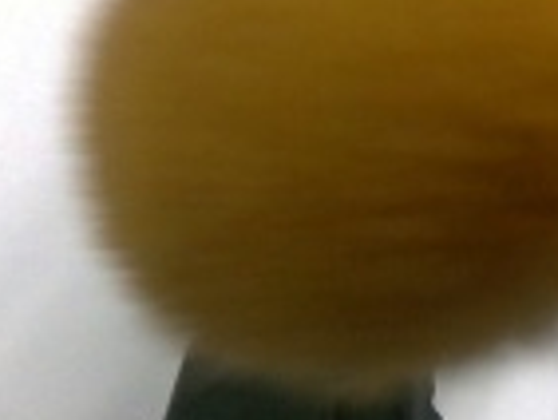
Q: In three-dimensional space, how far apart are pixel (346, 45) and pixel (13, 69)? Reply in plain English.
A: Straight line: 20.2 cm.
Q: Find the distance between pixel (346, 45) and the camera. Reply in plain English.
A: Pixel (346, 45) sits about 6.0 cm away.
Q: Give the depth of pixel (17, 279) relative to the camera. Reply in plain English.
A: Depth: 21.9 cm.
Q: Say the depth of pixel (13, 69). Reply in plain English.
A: I'd say 24.7 cm.
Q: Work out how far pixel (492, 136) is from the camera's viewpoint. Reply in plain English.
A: About 6.0 cm from the camera.
